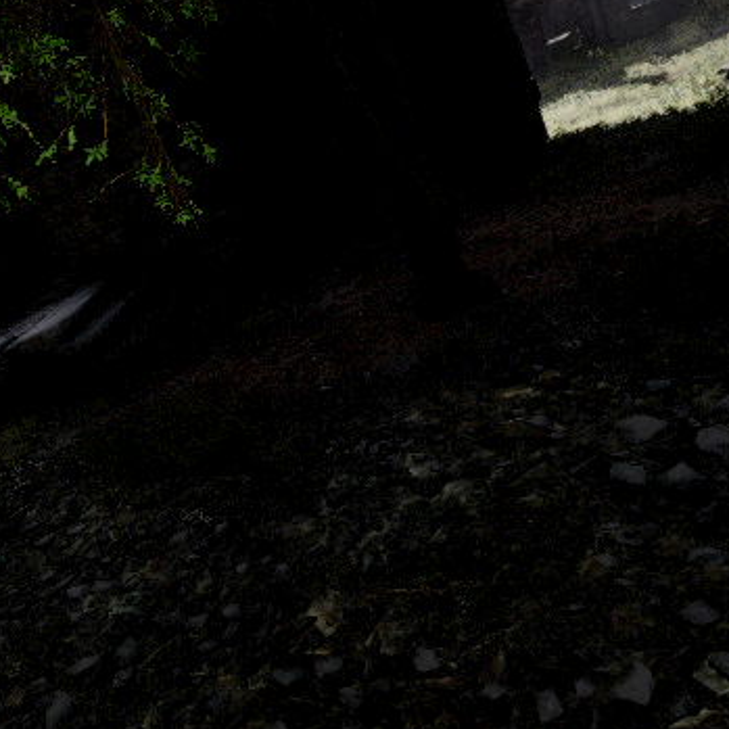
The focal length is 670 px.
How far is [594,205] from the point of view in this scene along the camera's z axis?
8.19 m

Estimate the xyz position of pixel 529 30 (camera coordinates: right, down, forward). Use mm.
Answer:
(5114, -10531, 22550)

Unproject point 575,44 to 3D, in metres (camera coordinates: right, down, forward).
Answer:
(6.50, -9.94, 22.38)

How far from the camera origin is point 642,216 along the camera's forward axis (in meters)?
7.24

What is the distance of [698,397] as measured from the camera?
13.1ft

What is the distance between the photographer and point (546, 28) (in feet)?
101

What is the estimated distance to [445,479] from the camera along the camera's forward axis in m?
4.09

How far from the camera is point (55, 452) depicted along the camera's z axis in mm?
7358

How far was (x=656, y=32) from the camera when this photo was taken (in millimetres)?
20983

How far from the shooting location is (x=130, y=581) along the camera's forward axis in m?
4.15

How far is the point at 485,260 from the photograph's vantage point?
783 cm

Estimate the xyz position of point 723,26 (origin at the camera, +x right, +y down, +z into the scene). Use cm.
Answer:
(869, -820, 1779)
